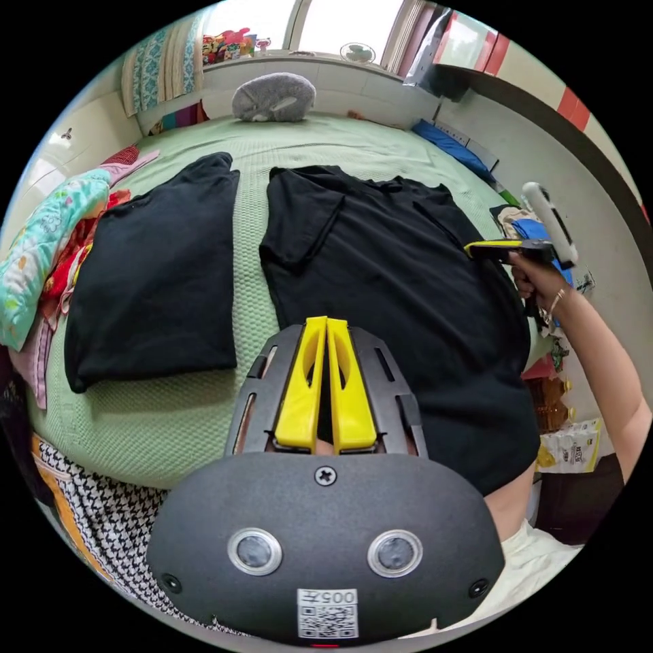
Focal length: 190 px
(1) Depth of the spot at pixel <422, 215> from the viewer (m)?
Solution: 0.314 meters
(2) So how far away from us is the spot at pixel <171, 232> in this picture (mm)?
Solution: 169 millimeters
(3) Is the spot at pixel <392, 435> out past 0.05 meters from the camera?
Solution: yep
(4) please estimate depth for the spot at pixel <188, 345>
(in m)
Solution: 0.149 meters
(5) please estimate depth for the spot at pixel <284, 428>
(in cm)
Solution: 6.4 centimeters
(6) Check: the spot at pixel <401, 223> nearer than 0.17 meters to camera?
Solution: nope
